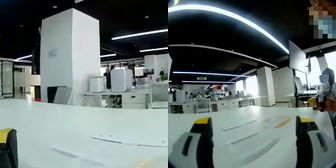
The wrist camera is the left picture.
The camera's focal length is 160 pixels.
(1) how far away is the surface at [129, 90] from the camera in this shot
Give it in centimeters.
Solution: The camera is separated from the surface at [129, 90] by 272.4 cm.
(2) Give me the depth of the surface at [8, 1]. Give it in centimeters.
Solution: The distance between the lens and the surface at [8, 1] is 307.8 cm.
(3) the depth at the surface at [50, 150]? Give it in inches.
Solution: From the viewpoint of this photo, the surface at [50, 150] is 18.7 in away.
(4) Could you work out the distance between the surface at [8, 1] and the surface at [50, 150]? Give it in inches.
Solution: From the surface at [8, 1] to the surface at [50, 150] it is 146.6 in.
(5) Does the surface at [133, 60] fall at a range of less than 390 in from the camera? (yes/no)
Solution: yes
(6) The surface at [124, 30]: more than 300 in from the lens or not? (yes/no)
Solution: no
